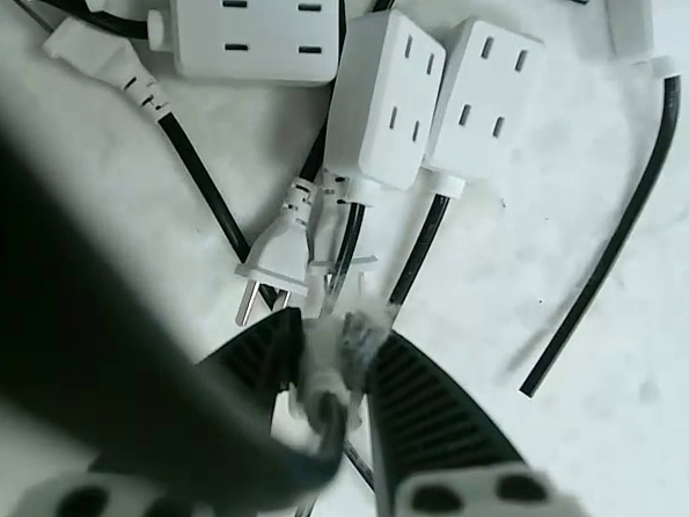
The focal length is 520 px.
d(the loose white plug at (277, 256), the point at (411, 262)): 49mm
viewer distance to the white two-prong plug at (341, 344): 121mm
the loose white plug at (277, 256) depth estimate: 171mm
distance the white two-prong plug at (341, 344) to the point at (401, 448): 34mm
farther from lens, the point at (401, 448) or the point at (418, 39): the point at (418, 39)
